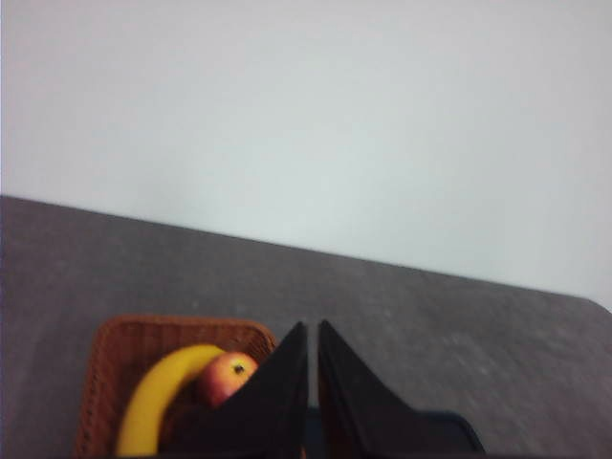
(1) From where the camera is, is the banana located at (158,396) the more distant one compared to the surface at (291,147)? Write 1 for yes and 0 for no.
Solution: 0
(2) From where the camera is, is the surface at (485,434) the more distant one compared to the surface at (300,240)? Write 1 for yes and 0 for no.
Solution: 0
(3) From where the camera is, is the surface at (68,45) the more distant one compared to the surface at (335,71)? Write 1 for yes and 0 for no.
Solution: 0
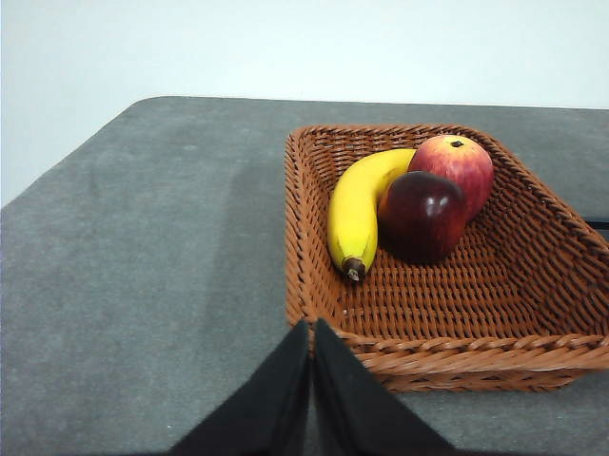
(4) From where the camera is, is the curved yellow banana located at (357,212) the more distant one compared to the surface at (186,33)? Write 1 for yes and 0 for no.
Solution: 0
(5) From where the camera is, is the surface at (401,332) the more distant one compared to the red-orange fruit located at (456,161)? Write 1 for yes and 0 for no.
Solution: 0
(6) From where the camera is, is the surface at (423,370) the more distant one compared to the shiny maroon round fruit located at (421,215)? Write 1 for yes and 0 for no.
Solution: 0
